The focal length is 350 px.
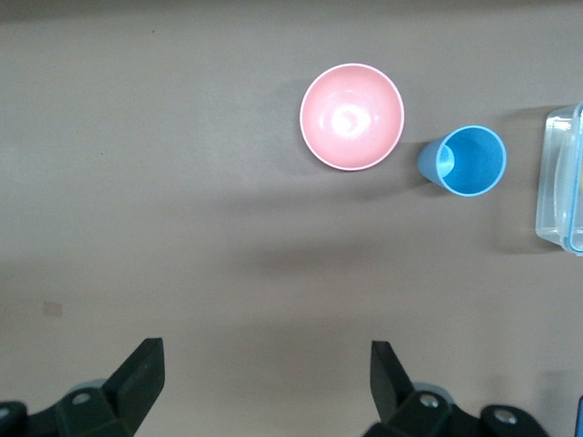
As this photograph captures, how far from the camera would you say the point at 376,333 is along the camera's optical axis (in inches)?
22.09

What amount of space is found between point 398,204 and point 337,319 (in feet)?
0.664

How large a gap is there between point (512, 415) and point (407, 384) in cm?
3.0

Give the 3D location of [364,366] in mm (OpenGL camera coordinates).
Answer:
(115, -238, -571)

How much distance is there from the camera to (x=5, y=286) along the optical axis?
0.548 metres

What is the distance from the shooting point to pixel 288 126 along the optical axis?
508mm

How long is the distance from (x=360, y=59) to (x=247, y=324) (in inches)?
16.95

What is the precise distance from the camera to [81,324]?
558 millimetres

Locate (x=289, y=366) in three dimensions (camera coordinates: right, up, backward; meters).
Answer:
(-0.007, -0.238, -0.571)

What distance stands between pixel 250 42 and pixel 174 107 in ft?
0.463

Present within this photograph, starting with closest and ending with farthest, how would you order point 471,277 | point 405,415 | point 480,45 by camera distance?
point 405,415, point 480,45, point 471,277

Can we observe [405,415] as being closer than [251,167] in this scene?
Yes

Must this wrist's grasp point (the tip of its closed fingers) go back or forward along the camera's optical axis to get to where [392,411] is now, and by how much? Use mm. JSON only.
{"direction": "back", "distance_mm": 49}

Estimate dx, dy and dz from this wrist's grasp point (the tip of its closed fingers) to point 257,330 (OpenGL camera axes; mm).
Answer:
(-47, -115, -396)

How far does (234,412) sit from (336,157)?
0.450 metres

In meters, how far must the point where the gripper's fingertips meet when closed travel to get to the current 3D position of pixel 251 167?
0.383

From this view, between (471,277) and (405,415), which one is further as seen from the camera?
(471,277)

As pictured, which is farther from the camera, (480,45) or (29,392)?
(29,392)

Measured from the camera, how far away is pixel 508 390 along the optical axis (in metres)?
0.579

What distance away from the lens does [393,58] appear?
0.492 meters

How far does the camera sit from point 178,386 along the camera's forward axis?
577 mm

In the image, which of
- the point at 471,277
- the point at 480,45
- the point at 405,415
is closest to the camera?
the point at 405,415

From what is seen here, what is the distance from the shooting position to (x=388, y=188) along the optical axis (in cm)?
52.3

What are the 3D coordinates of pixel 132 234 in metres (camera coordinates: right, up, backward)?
(-0.245, -0.022, -0.534)

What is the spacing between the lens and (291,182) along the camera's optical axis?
1.710ft

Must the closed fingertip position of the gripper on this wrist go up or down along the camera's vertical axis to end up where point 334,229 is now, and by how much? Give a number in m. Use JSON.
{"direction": "up", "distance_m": 0.045}

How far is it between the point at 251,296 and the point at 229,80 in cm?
32.2
